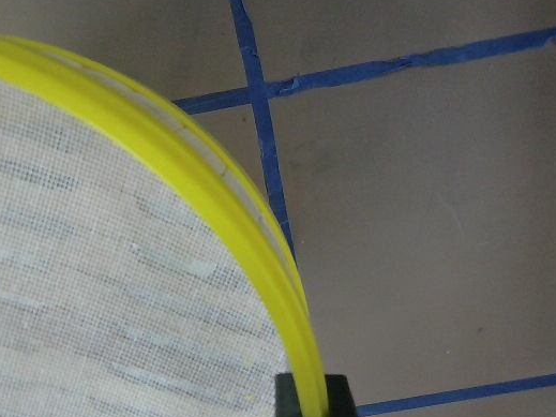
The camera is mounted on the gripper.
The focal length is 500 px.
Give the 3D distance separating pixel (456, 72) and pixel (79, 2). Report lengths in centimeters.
22.2cm

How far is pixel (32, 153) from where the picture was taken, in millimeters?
146mm

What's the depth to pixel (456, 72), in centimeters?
30.0cm

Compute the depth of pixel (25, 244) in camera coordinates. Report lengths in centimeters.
15.4cm

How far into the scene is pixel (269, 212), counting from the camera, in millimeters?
156mm

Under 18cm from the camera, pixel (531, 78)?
no

